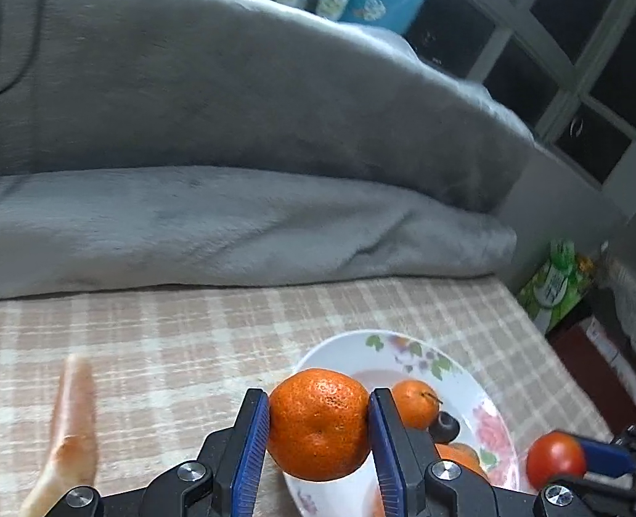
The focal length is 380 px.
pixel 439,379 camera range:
26.4 centimeters
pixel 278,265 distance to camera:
29.9 centimeters
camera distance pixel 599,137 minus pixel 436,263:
108.3 centimeters
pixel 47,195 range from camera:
18.9 centimeters
